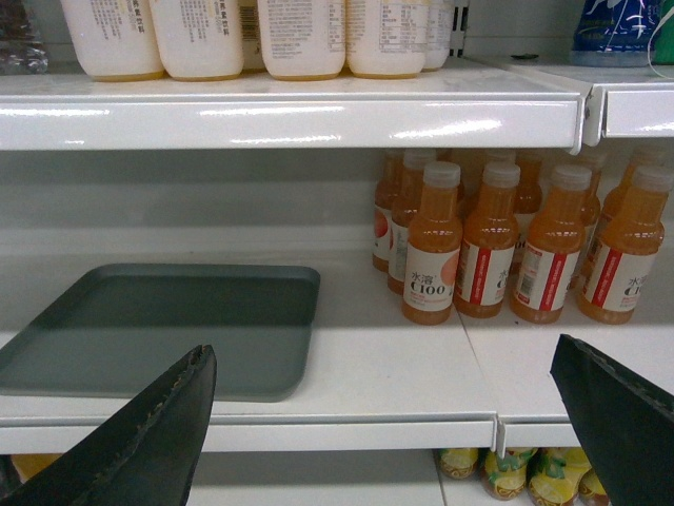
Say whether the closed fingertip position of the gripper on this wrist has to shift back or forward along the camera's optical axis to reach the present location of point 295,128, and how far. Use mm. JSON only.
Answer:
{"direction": "forward", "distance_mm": 170}

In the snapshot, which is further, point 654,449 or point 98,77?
point 98,77

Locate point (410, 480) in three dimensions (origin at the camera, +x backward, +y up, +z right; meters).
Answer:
(-0.627, -0.326, 0.096)

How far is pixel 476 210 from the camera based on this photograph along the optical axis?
50.2 cm

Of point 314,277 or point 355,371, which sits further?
point 314,277

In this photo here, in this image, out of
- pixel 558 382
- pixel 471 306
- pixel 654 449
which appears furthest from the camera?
pixel 471 306

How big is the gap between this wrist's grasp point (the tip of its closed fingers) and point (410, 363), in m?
0.379

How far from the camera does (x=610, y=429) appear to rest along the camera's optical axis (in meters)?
0.083

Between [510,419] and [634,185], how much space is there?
0.289 m

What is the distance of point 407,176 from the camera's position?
1.773ft

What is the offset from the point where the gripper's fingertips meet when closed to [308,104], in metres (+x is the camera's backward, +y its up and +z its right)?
(-0.165, 0.122, -0.033)

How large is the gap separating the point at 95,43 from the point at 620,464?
1.265 feet

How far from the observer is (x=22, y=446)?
40.2 centimetres

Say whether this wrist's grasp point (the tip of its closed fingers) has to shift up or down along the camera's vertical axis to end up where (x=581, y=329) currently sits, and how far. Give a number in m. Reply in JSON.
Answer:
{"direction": "down", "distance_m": 0.060}

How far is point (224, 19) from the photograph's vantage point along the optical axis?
30.7 centimetres

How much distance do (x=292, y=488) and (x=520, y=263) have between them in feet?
1.521

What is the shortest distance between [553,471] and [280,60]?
23.88 inches

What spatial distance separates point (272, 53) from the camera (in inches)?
12.21

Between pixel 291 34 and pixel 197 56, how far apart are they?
0.241 ft

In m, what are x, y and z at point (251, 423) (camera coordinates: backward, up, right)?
(-0.408, -0.157, -0.092)

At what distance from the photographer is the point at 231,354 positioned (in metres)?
0.485

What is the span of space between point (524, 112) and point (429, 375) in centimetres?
28.2

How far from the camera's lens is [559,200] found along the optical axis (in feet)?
1.539

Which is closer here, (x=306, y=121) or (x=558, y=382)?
(x=558, y=382)

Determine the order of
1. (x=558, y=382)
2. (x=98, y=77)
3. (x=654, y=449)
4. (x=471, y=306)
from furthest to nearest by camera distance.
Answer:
(x=471, y=306)
(x=98, y=77)
(x=558, y=382)
(x=654, y=449)

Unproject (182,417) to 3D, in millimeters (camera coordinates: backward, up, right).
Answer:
(-84, -31, -33)

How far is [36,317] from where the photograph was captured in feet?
1.723
